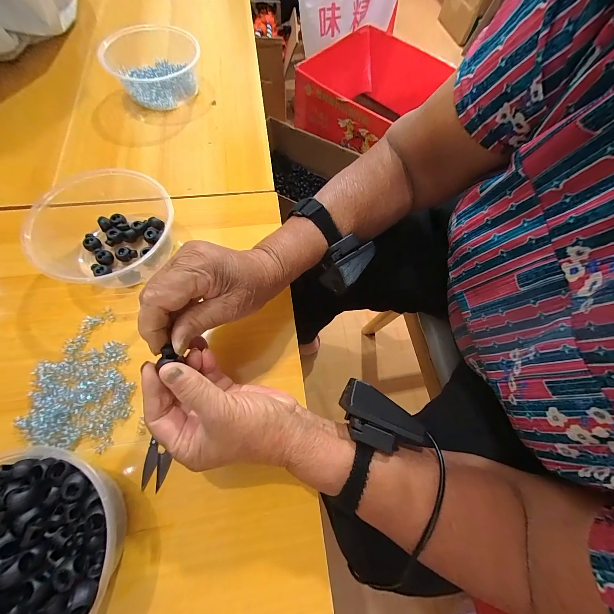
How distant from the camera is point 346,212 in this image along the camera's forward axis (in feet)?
0.911

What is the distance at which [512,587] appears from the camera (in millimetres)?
190

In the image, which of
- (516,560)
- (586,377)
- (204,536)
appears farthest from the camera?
(204,536)

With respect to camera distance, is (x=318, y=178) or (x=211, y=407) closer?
(x=211, y=407)

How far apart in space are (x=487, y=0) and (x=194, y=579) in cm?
228.6

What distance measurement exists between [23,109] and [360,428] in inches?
25.81

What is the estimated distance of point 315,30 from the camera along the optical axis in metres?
0.832

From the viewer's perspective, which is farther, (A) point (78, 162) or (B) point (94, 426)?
(A) point (78, 162)

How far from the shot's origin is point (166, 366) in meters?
0.199

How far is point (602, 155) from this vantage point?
14.8cm

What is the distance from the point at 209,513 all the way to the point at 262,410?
0.405 ft

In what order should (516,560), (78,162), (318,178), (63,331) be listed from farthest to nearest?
(318,178), (78,162), (63,331), (516,560)

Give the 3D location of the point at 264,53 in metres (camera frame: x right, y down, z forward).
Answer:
(-0.147, -0.884, 0.944)

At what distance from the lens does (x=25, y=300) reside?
0.304 m

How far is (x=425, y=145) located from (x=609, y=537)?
0.303 meters

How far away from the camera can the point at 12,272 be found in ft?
1.038

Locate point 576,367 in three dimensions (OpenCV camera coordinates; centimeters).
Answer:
(17.1, 3.8, 17.1)

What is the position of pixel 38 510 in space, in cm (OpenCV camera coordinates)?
(-19.3, 14.6, 19.4)

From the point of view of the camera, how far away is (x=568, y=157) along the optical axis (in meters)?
0.160

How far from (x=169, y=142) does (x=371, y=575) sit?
72.0cm

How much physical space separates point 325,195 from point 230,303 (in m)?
0.154

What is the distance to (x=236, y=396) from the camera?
0.676 feet

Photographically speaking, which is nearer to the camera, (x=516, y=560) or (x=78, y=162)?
(x=516, y=560)
